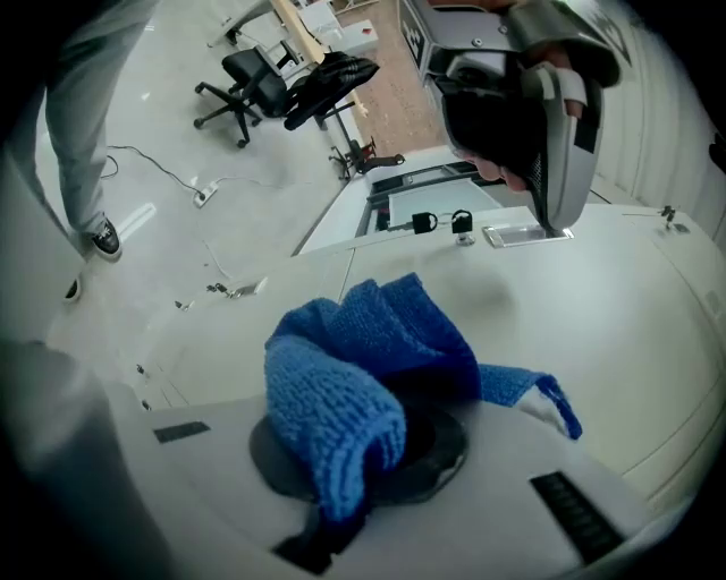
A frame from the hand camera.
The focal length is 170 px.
distance between pixel x=388, y=195 and pixel x=242, y=235 (cm) ... 242
farther item, pixel x=246, y=151 vs pixel x=370, y=213 ... pixel x=370, y=213
pixel x=286, y=160 vs pixel x=388, y=195 closest ... pixel x=286, y=160
pixel x=344, y=141 depth (from camera) (cm) ... 294
range to pixel x=495, y=185 (cm) ... 196
